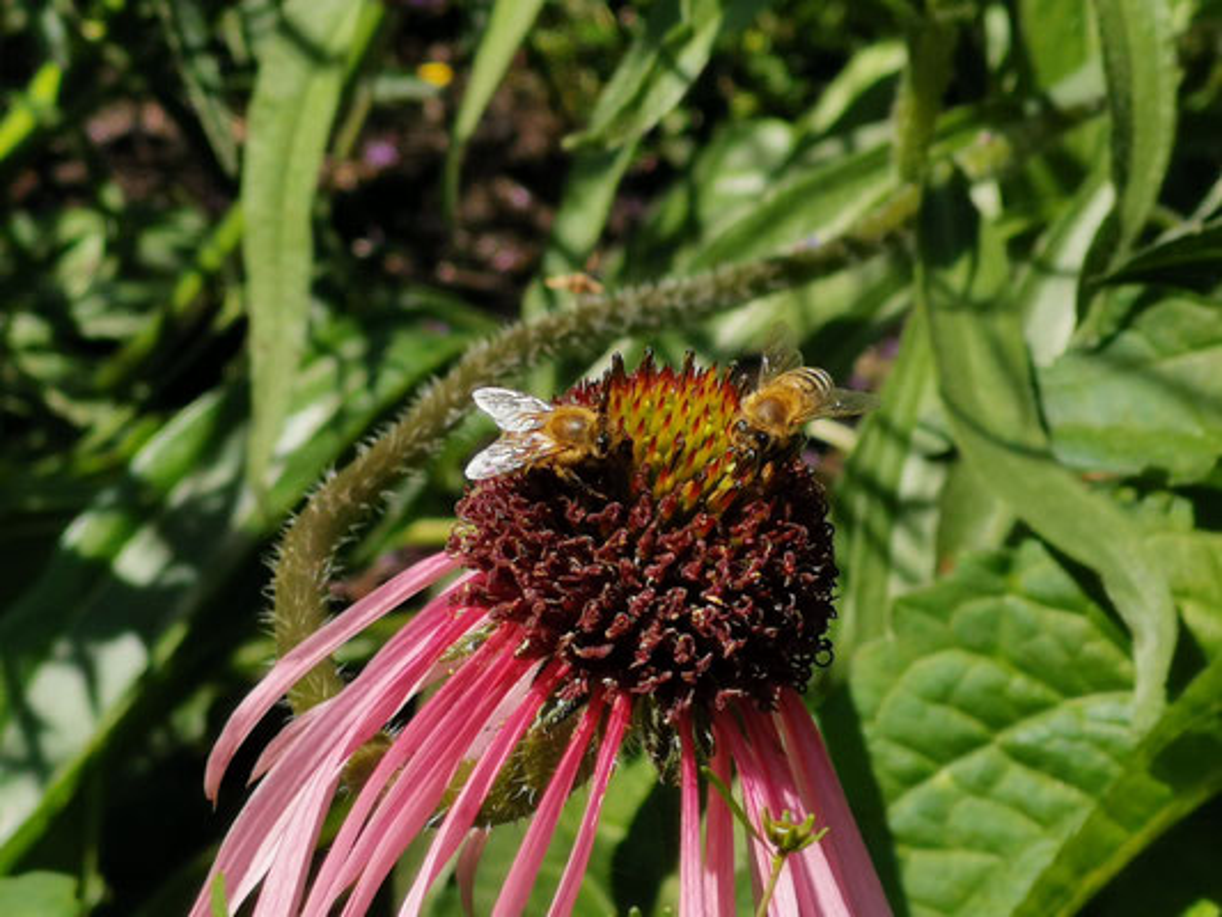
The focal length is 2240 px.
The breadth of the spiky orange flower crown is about 3 centimetres.
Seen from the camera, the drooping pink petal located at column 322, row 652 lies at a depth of 20 centimetres.
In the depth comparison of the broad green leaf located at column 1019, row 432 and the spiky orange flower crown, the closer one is the spiky orange flower crown.
